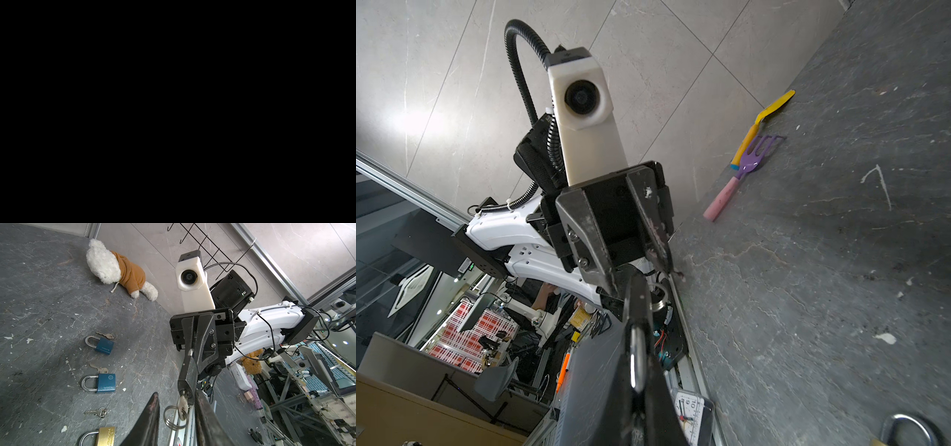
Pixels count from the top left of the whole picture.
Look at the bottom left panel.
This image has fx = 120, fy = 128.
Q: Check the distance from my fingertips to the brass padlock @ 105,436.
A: 9 in
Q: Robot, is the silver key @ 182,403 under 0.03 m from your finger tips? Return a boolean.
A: true
